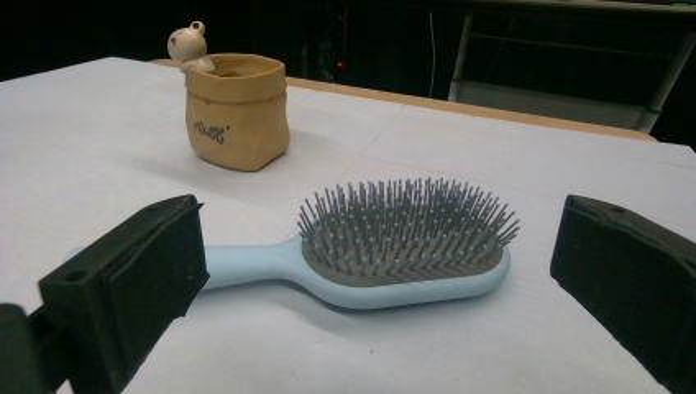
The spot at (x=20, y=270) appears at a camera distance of 20 centimeters.
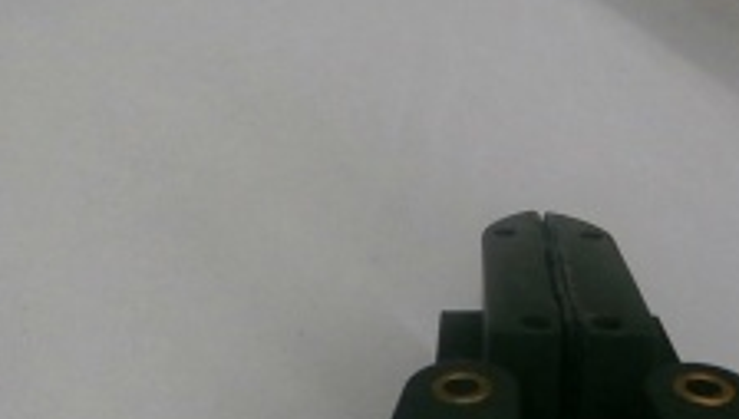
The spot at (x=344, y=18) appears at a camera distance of 18 centimeters.
